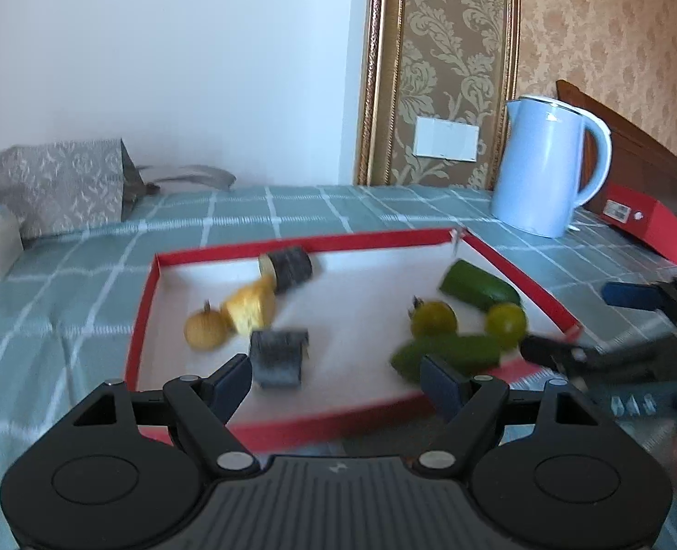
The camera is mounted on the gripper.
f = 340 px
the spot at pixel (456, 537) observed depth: 3.9 cm
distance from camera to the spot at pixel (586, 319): 29.4 cm
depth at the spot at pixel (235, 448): 6.4 cm
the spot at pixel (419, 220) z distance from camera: 49.3 cm
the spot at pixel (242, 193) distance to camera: 54.3 cm
